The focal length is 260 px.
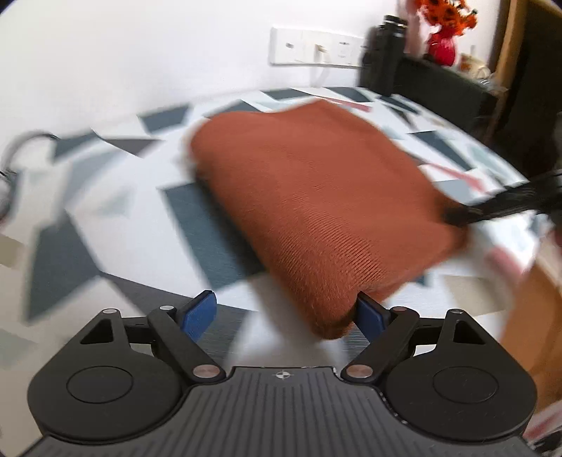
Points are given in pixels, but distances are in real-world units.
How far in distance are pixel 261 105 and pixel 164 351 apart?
1.571ft

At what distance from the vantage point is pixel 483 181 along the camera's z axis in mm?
386

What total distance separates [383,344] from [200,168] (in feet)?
0.736

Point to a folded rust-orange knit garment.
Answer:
(316, 197)

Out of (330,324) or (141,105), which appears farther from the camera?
(141,105)

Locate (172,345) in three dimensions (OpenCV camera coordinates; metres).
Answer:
(-0.034, 0.035, 0.071)

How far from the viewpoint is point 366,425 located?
0.135 feet

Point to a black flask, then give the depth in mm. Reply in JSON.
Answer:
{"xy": [383, 53], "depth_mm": 548}

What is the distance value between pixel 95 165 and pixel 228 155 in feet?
0.768

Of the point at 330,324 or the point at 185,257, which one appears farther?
the point at 185,257

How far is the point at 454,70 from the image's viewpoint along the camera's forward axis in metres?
0.535

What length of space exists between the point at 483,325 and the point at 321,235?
19.0 centimetres

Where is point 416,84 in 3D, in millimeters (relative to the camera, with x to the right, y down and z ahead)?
(402, -447, 620)

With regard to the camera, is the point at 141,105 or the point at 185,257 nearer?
the point at 185,257

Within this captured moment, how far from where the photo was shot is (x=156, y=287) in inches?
7.45

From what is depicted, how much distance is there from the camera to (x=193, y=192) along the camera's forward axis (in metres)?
0.271

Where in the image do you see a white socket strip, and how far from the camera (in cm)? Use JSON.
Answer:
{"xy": [316, 46], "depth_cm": 51.3}

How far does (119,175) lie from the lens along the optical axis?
283mm

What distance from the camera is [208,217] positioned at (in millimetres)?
248

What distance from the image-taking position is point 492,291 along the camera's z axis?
0.209 metres
